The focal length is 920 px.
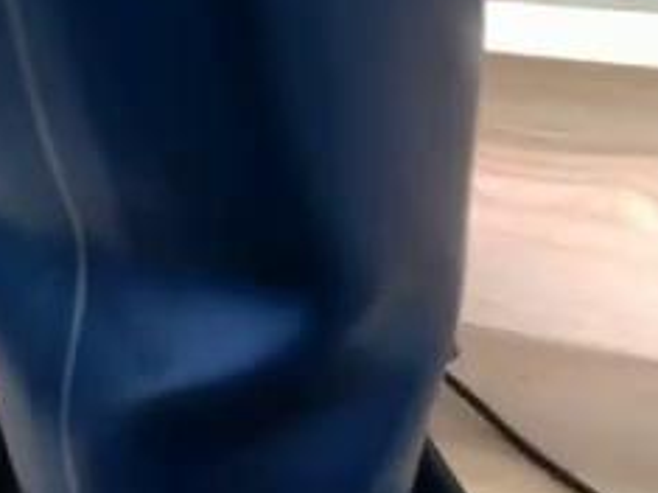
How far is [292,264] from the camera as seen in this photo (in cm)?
4.8

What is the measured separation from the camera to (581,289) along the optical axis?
0.525m

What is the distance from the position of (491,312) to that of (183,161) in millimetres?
499

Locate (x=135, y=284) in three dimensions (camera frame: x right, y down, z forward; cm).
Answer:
(-1.0, 0.2, 4.8)

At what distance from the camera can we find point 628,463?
42.6 cm

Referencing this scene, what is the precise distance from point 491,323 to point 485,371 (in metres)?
0.053

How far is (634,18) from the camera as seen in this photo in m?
0.388

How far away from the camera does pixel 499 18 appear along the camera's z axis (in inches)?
15.53

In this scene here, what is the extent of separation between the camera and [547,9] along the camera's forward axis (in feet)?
1.286

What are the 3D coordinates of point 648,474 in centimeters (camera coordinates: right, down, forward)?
(13.2, 9.8, 42.1)

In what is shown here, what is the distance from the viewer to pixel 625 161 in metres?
0.500

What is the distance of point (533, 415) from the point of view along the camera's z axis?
1.486ft

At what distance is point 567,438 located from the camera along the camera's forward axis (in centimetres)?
43.9

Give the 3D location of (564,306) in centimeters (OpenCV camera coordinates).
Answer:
(12.1, 3.4, 52.8)

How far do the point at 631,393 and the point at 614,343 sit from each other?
0.154 feet
